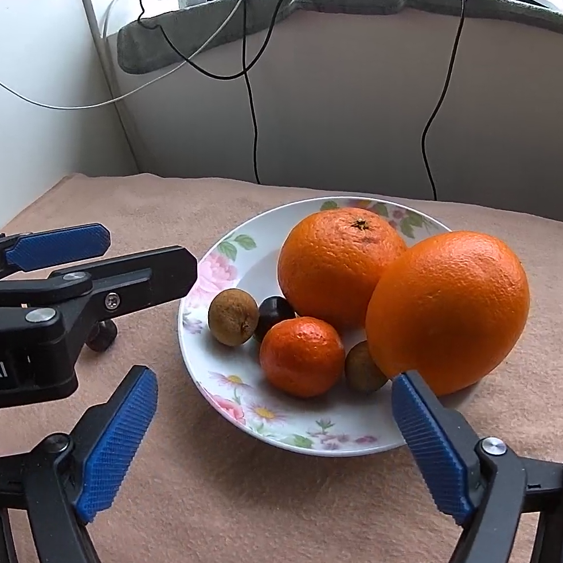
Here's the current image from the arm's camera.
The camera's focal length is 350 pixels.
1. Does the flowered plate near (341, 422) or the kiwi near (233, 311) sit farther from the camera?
kiwi
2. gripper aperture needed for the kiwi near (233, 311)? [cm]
2.6
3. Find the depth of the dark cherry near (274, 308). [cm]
19.5
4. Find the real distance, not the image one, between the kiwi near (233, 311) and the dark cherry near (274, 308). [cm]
2.7
